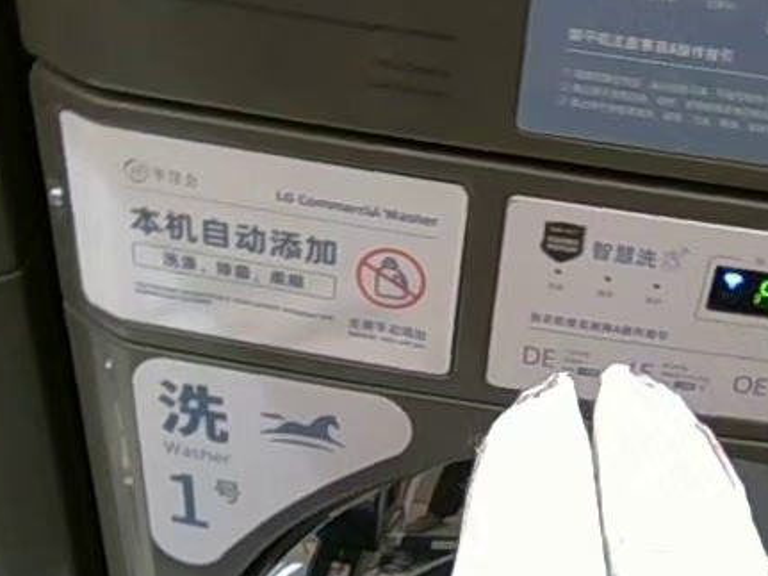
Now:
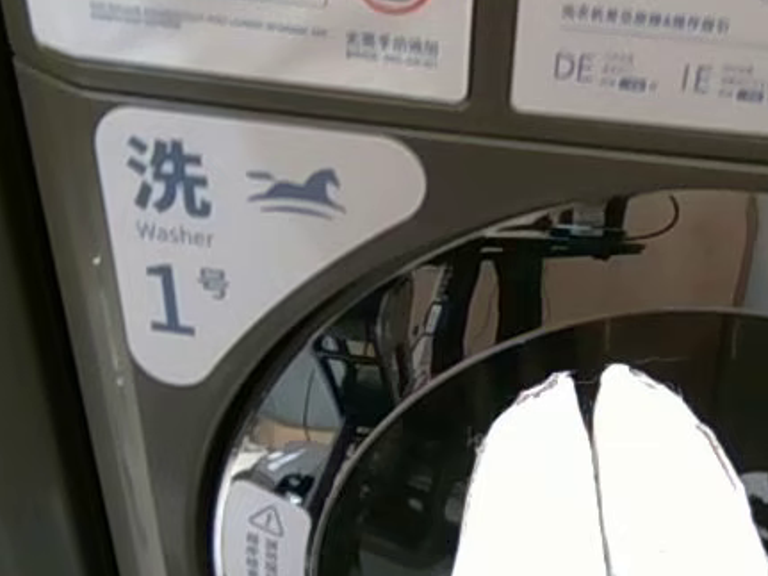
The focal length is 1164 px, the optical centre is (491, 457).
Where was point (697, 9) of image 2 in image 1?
[642, 322]
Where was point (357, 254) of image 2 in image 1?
[351, 478]
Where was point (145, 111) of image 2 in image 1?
[176, 362]
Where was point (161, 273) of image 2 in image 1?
[182, 480]
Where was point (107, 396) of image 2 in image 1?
[130, 570]
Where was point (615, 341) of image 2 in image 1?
hidden
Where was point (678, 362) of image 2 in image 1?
hidden
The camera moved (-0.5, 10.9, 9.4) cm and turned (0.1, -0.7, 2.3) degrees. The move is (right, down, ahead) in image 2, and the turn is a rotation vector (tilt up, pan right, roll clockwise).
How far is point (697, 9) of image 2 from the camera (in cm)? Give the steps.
Match in image 1: (642, 322)
Lens distortion: small
Without the rotation = (642, 322) rotated by (-0.1, 0.7, -2.3) degrees = (651, 318)
Shift in y = 318 - 9 = 309 px
Pixels from centre = 318 - 457 = -139 px
Depth = (focal length * move down - pixels from centre * move ahead) / shift = (1164 * 10.9 - (-139) * 9.4) / 309 = (12687.6 - (-1306.6)) / 309 = 13994.2 / 309 = 45.3 cm
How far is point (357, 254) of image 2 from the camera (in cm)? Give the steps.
Match in image 1: (351, 478)
Lens distortion: small
Without the rotation = (351, 478) rotated by (-0.1, 0.7, -2.3) degrees = (366, 485)
Shift in y = 485 - 254 = 231 px
Pixels from centre = 485 - 457 = 28 px
Depth = (focal length * move down - pixels from centre * move ahead) / shift = (1164 * 10.9 - 28 * 9.4) / 231 = (12687.6 - 263.2) / 231 = 12424.4 / 231 = 53.8 cm
